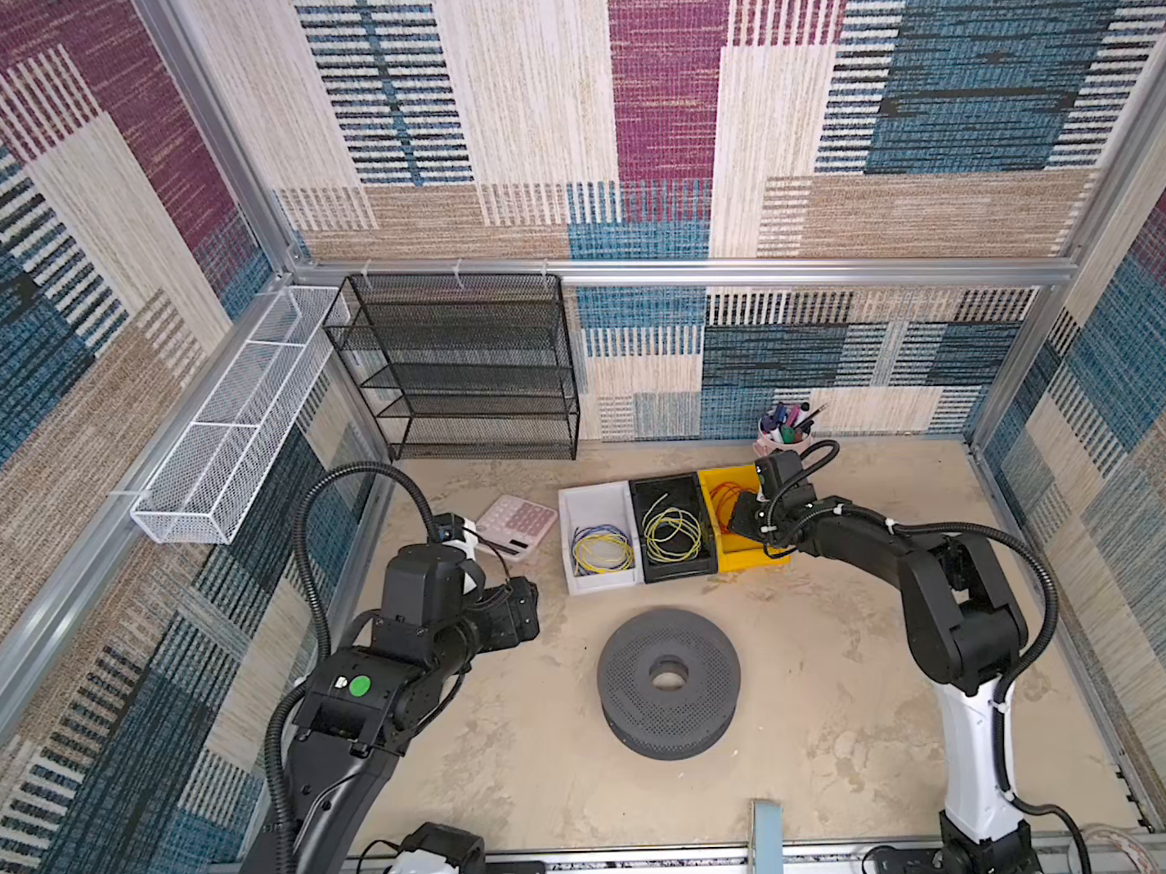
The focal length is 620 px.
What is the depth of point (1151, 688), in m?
0.85
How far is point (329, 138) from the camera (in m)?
0.83
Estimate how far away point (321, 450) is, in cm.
104.8
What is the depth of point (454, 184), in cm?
87.8
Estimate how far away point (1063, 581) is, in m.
1.04
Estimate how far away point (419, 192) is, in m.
0.88
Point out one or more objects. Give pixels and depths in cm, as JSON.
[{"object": "blue cable coil", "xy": [609, 549], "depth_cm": 101.6}, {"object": "grey cable spool", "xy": [661, 725], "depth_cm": 80.9}, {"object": "black mesh shelf rack", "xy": [473, 366], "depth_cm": 112.5}, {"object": "white wire mesh basket", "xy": [207, 486], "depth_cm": 71.6}]
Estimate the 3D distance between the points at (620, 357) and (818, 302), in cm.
35.8
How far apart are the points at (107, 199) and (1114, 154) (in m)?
1.24
